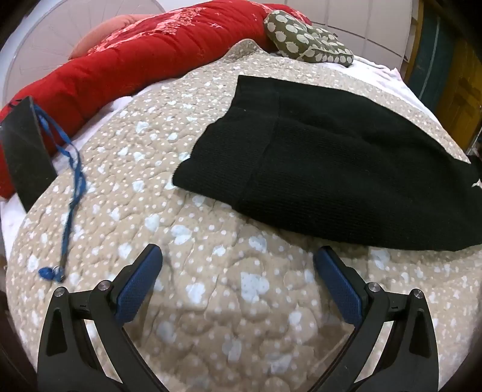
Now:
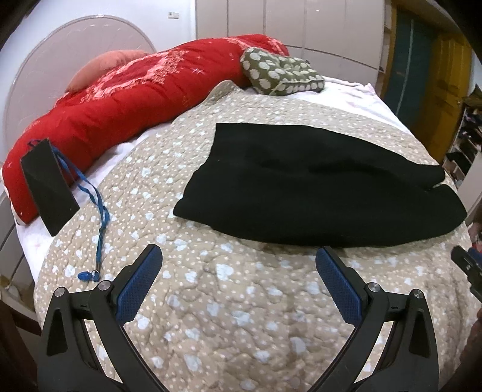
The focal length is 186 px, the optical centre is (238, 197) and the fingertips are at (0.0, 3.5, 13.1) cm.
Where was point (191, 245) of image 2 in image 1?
[198, 236]
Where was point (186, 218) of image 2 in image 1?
[192, 190]
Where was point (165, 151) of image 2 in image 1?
[171, 103]
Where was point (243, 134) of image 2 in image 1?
[272, 90]
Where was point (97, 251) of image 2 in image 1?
[64, 236]
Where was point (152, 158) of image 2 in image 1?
[152, 110]
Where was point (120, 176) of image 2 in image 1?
[109, 134]
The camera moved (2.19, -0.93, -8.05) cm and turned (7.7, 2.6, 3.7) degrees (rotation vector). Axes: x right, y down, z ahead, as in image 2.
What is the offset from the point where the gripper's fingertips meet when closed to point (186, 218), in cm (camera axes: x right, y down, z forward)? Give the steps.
Same point in image 1: (192, 190)
Lens distortion: small
Without the rotation = (192, 190) rotated by (-7.7, -2.6, -3.7) degrees = (183, 218)
Parallax in x = 183 - 186 = -3 px, too small to triangulate
Estimated depth ≈ 20.8 cm
Right of the camera ≈ -6.0 cm
Down from the camera ≈ 2.4 cm
From the fingertips = (right, down, depth) - fingertips = (-6.0, 2.4, 20.8) - (0.0, 3.5, 13.1) = (-6.0, -1.1, 7.7) cm
Is that point where the fingertips would close? no
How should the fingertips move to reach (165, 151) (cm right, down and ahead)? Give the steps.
Same point in image 1: (171, 103)
Lens distortion: too large to triangulate
Estimated depth ≈ 30.6 cm
Right of the camera ≈ -12.9 cm
Down from the camera ≈ -8.1 cm
From the fingertips = (right, down, depth) - fingertips = (-12.9, -8.1, 30.6) - (0.0, 3.5, 13.1) = (-12.9, -11.6, 17.5) cm
Is that point where the fingertips would close? no
